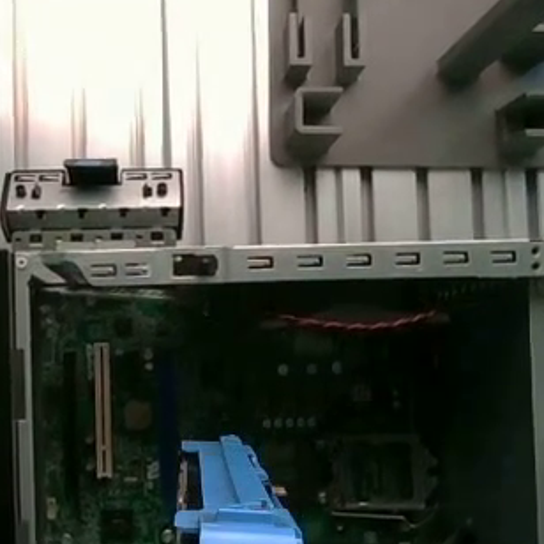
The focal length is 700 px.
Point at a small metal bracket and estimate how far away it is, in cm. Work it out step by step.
Location: (94, 204)
Edge pixels: (0, 205), (182, 201)
Size in pixels = √((182 − 0)² + (205 − 201)²) = 182 px
Physical size ≈ 8.9 cm
Depth = focal length × physical size ÷ size in pixels = 700 × 8.9 ÷ 182 = 34.2 cm
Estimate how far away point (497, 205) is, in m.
0.491
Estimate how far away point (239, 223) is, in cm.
48.2
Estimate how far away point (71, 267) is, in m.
0.307
